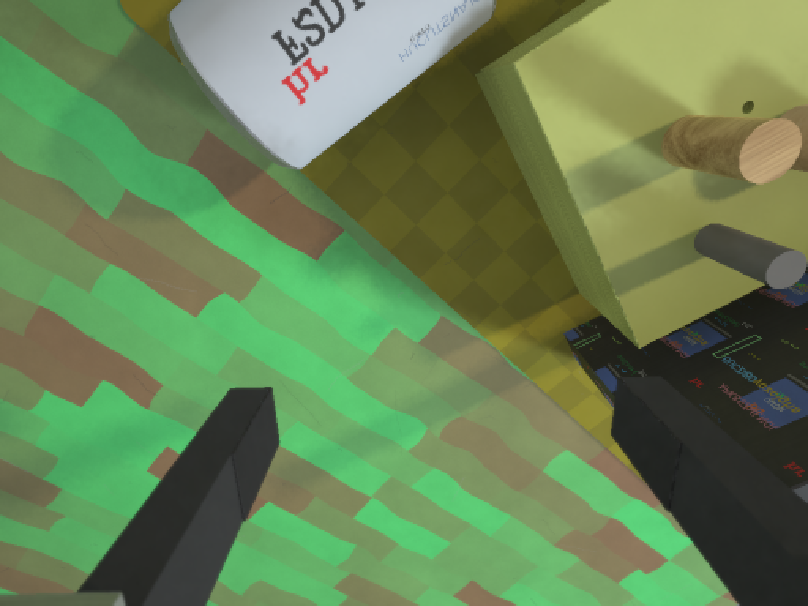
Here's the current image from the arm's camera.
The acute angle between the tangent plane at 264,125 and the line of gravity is 63 deg.
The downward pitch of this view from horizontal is 66 deg.
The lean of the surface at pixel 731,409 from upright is 0 deg.
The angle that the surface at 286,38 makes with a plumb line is 89 deg.
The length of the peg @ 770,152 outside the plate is 42 millimetres.
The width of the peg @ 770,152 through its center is 19 millimetres.
